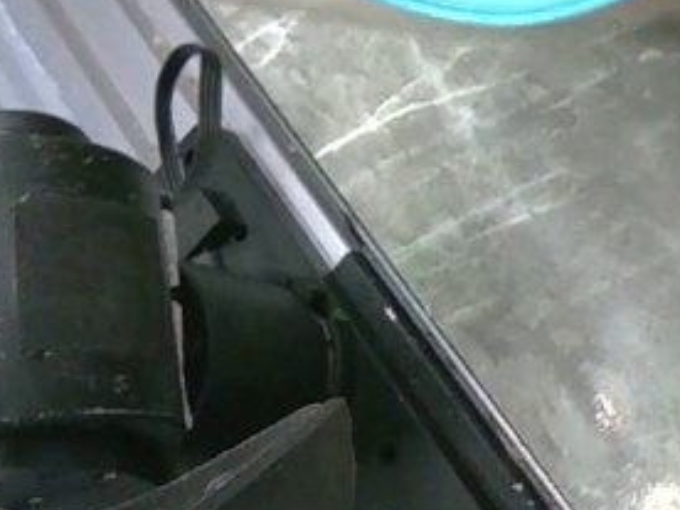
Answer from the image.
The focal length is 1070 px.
Which sits further from the lens, the spot at pixel column 282, row 205 or the spot at pixel column 656, row 225?
the spot at pixel column 282, row 205
is the spot at pixel column 131, row 75 further away than 280 millimeters from cam
yes
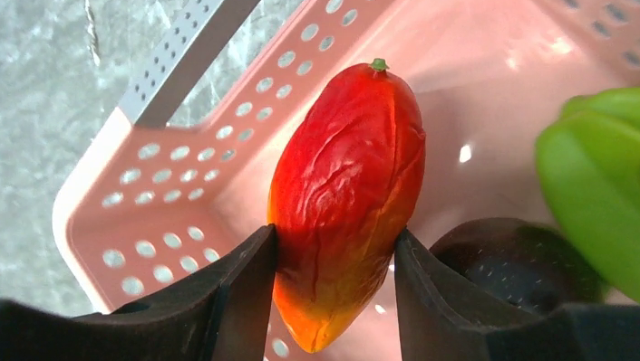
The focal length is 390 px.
Which sits further from the lens, the spot at pixel column 485, row 156 or the spot at pixel column 320, row 270?
the spot at pixel column 485, row 156
is the spot at pixel column 21, row 134 further away than 700 millimeters from cam
no
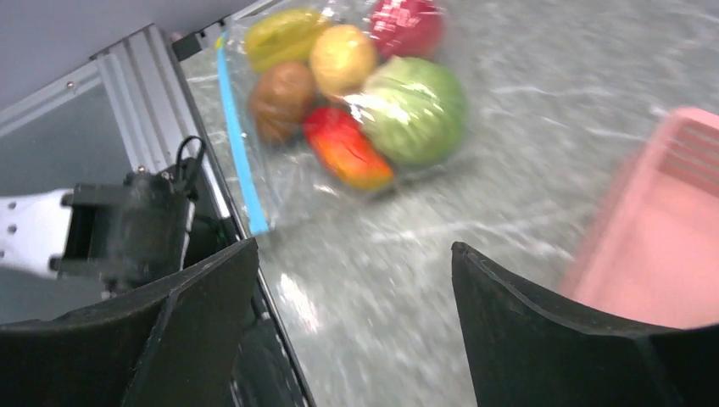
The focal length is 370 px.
Which sits further from the lens, the spot at pixel column 193, row 302 or the spot at pixel column 435, row 321?
the spot at pixel column 435, row 321
is the spot at pixel column 83, row 195 further away than 600 millimeters from cam
no
